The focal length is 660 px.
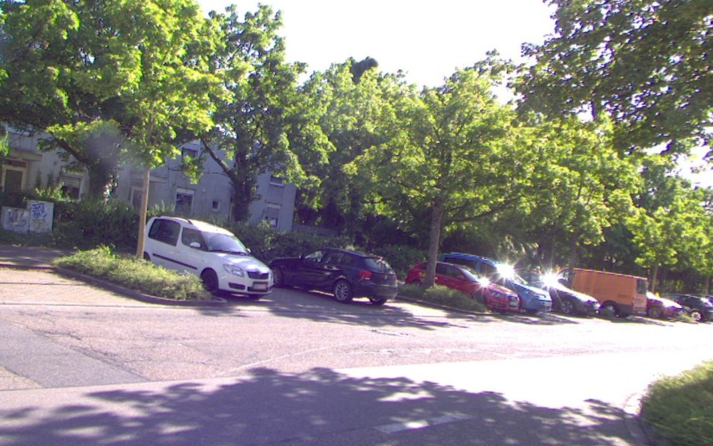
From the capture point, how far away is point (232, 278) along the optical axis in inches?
567

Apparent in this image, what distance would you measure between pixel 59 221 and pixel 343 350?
1506 centimetres

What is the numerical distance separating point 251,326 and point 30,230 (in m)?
12.0

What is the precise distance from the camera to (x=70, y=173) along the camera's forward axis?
27313mm

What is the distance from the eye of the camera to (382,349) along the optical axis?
34.6 ft

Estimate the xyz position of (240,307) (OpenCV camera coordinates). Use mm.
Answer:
(-2529, 1751, 14098)

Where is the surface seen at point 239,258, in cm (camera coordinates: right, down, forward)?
(-273, 79, 1502)

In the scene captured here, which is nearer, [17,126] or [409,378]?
[409,378]

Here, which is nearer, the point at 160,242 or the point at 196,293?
the point at 196,293

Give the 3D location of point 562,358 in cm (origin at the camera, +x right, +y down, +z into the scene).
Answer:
(387, 249, 1316)

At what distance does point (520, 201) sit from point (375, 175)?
838 inches

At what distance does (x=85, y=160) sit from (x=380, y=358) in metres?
21.0

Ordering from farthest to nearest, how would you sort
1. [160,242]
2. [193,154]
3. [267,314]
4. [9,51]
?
[193,154] → [9,51] → [160,242] → [267,314]

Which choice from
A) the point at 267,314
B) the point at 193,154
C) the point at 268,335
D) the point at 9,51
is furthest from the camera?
the point at 193,154

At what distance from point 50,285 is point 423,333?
300 inches

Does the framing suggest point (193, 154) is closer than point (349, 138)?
No

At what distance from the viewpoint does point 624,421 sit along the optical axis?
7926 millimetres

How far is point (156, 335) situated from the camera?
8.80 m

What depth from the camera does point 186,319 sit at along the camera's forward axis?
1101cm

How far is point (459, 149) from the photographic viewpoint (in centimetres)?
2142

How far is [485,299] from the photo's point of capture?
2350 cm

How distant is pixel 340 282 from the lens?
60.3 ft

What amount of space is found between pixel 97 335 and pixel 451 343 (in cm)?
681
